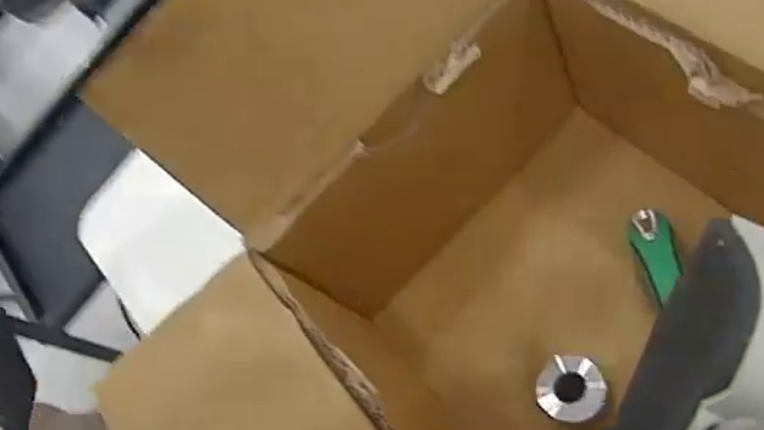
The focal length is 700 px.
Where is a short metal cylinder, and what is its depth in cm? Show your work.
Position in the image: (573, 388)
Edges: (567, 425), (577, 355)
Size in the image = √((577 - 567)² + (425 - 355)²) = 71 px
Actual size ≈ 3.8 cm
Depth = focal length × actual size / size in the image = 700 × 3.8 / 71 = 37.5 cm
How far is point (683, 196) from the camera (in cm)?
44.5
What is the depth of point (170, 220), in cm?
64.2
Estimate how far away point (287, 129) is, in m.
0.391
